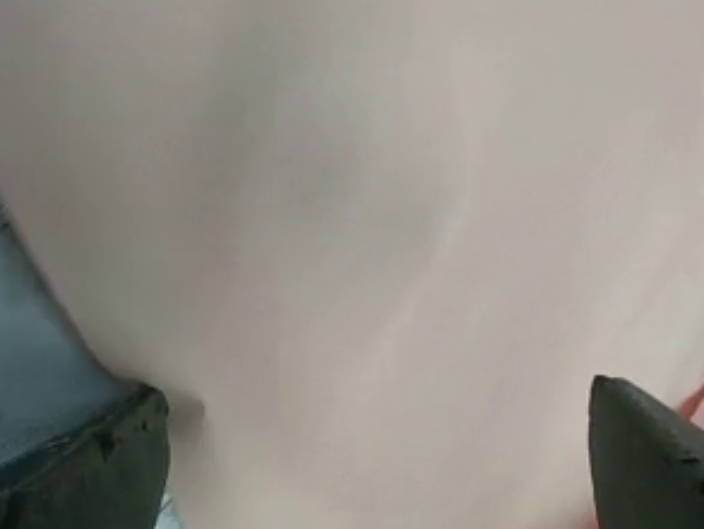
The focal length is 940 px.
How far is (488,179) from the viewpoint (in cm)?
19.1

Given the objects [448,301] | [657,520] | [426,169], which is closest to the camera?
[657,520]

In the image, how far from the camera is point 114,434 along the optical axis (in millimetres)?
135

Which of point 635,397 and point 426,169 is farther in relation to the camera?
point 426,169

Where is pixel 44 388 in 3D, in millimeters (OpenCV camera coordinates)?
(-45, 18, 137)

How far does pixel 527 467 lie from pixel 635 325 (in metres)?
0.051

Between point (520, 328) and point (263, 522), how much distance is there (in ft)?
0.252

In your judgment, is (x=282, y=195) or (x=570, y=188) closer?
(x=282, y=195)

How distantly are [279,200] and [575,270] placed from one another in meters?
0.099

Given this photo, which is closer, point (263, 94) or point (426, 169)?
point (263, 94)

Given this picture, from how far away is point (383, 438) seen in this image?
0.665 feet

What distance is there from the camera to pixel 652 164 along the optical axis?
233 mm

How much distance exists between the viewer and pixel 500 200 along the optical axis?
0.647 feet

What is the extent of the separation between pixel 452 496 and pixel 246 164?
121mm

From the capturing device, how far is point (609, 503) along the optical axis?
0.135 meters

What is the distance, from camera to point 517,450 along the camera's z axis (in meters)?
0.245

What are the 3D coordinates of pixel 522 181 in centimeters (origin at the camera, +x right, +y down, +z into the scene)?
(3.6, -1.8, 20.0)

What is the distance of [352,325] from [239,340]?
2.6 centimetres

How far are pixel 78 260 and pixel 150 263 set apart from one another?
12 millimetres

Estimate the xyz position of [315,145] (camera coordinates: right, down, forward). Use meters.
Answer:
(-0.006, -0.020, 0.156)

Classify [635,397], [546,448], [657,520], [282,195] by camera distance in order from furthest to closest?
1. [546,448]
2. [282,195]
3. [635,397]
4. [657,520]

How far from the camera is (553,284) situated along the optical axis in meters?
0.224

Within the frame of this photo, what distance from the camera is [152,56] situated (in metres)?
0.129
